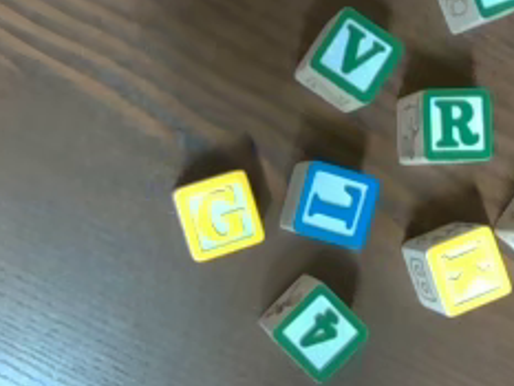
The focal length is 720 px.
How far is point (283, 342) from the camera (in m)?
0.287
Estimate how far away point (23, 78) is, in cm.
30.7
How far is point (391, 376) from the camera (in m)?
0.321
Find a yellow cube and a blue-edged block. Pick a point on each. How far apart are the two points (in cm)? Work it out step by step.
Yellow cube: pixel (219, 215), depth ≈ 28.5 cm
Blue-edged block: pixel (332, 197), depth ≈ 28.9 cm
Gap across the image ≈ 4.6 cm
Depth gap = 28.9 - 28.5 = 0.4 cm
Distance = √(gap across the image² + depth gap²) = √(4.6² + 0.4²) = 4.6 cm
